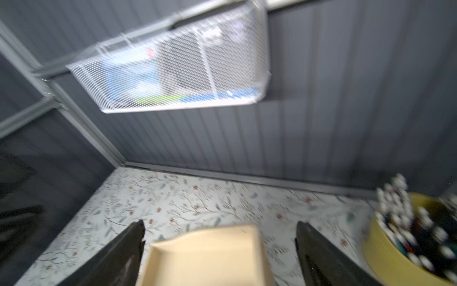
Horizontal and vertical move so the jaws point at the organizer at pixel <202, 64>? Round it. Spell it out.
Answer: Left by three centimetres and up by seven centimetres.
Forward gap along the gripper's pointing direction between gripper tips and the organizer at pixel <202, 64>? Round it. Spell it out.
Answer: Twenty-one centimetres.
